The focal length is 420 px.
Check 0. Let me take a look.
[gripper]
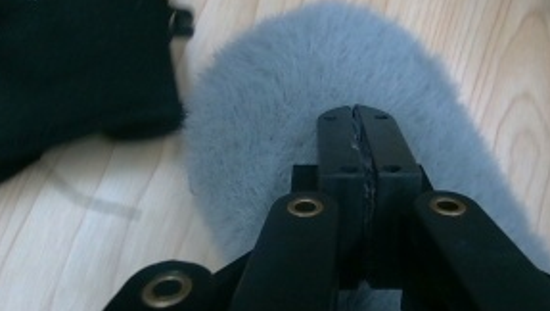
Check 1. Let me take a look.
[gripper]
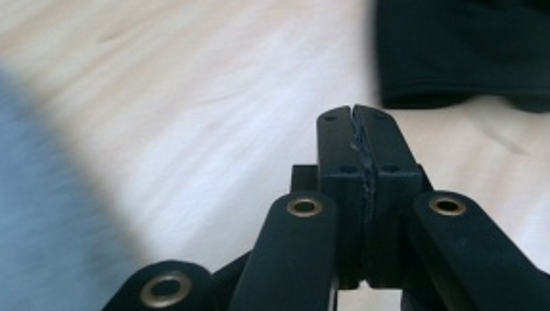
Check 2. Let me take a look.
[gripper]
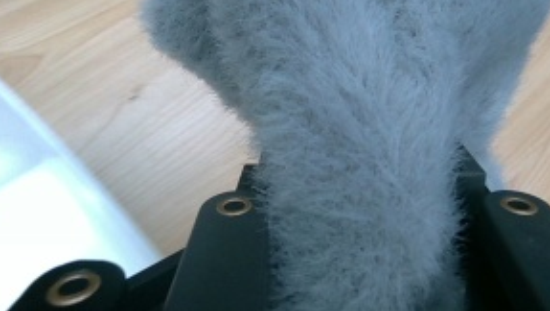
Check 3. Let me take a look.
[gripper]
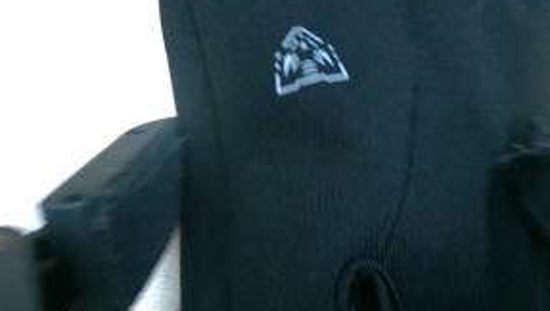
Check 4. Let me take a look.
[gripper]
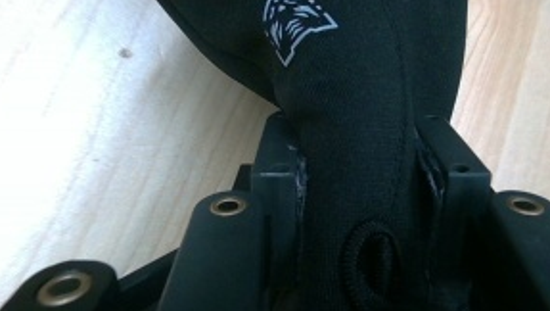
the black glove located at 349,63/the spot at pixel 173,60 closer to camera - The black glove located at 349,63.
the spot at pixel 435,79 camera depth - 10.8 cm.
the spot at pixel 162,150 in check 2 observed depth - 29.2 cm.
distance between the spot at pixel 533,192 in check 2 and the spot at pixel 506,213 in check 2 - 29.4 cm.
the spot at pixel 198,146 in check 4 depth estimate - 15.3 cm.
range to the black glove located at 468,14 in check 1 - 19.3 cm.
